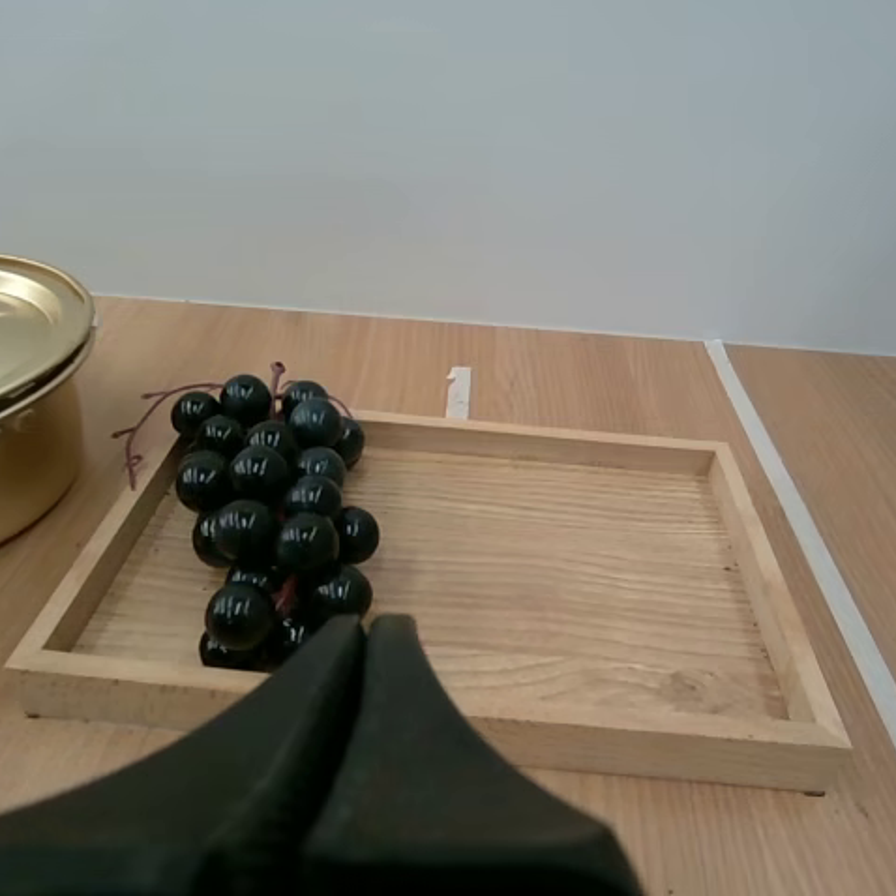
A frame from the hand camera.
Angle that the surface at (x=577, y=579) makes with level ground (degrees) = 0
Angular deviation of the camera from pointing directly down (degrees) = 54
